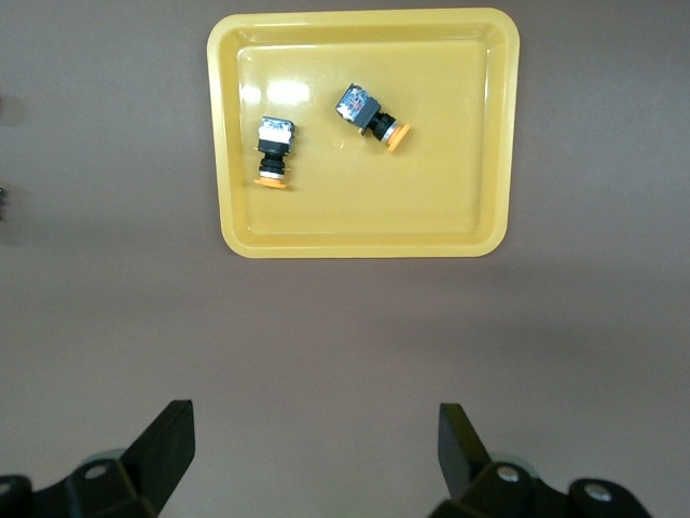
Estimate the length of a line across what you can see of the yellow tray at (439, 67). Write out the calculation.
True span ≈ 33.5 cm
Edges: (214, 134), (512, 132)
Apparent span = √((512 - 214)² + (134 - 132)²) = 298 px
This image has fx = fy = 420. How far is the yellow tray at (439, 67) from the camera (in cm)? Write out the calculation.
Distance from the camera = focal length · true span / apparent span = 420 · 33.5 / 298 = 47.2 cm
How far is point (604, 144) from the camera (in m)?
0.480
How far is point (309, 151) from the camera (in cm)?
49.6
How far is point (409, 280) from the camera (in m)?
0.525
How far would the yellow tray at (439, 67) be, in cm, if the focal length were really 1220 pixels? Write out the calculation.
Distance from the camera = focal length · true span / apparent span = 1220 · 33.5 / 298 = 137.1 cm
